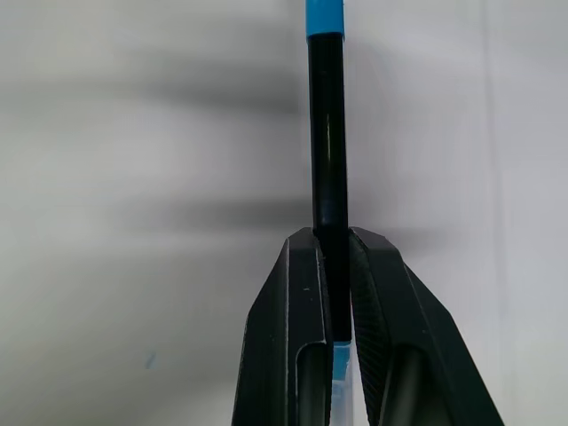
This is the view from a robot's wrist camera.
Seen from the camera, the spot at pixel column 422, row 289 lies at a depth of 69 millimetres.
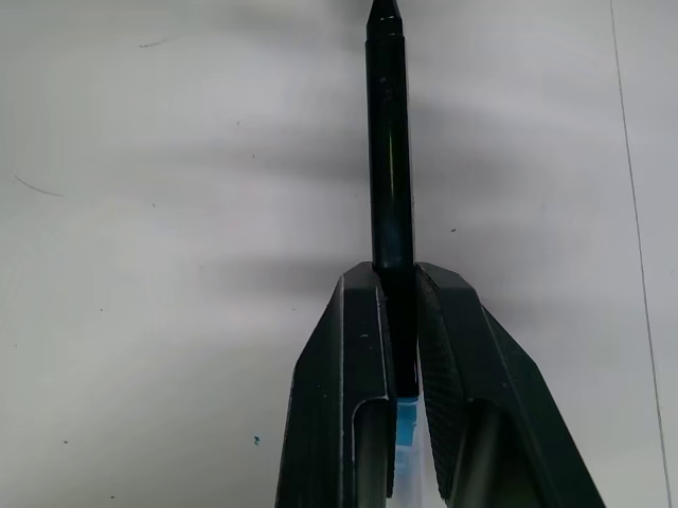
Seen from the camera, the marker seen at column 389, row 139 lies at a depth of 94 millimetres.
